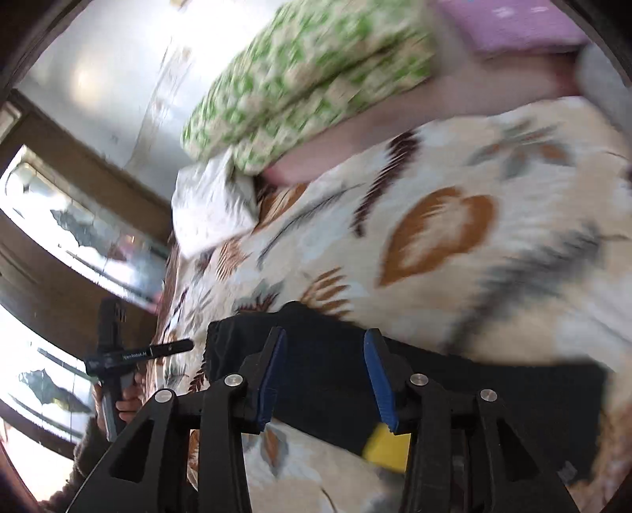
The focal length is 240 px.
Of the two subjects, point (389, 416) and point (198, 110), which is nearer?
point (389, 416)

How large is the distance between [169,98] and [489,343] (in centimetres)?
115.2

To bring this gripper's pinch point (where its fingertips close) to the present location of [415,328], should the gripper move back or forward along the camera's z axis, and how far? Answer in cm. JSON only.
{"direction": "forward", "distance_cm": 9.4}

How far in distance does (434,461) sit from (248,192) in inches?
24.49

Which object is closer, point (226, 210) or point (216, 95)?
point (216, 95)

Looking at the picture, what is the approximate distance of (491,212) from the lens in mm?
213

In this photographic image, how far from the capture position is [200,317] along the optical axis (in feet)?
1.78

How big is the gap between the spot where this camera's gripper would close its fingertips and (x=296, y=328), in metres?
0.18

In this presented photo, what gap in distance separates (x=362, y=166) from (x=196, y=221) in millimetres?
475

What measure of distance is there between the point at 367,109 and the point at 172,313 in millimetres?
833

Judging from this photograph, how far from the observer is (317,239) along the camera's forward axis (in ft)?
1.30

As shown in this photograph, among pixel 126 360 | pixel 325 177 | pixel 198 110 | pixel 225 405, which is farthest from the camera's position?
pixel 325 177

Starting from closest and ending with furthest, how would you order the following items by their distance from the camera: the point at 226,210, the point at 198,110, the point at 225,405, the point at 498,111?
1. the point at 225,405
2. the point at 498,111
3. the point at 198,110
4. the point at 226,210

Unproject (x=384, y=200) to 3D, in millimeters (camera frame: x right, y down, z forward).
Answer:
(90, -103, 336)

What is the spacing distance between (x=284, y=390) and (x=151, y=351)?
184mm

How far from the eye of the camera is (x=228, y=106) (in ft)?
1.00

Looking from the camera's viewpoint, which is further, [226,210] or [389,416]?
[226,210]

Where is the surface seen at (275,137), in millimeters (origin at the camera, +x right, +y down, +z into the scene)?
(-87, -250, 399)

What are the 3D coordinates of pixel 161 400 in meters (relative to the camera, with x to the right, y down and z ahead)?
(-0.056, 0.045, 0.062)

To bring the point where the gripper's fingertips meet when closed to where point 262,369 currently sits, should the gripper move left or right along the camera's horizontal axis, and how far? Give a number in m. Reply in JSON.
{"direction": "left", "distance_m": 0.024}

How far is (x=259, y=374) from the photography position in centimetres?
8.4

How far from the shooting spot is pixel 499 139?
23.8 cm

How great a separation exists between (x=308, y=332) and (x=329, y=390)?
7.9 centimetres

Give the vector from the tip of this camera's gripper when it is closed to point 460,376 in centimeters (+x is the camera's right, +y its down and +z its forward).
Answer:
(10.9, 4.7, 2.9)

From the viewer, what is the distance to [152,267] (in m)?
1.08

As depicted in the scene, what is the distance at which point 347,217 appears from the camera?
0.37m

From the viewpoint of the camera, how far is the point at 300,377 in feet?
0.88
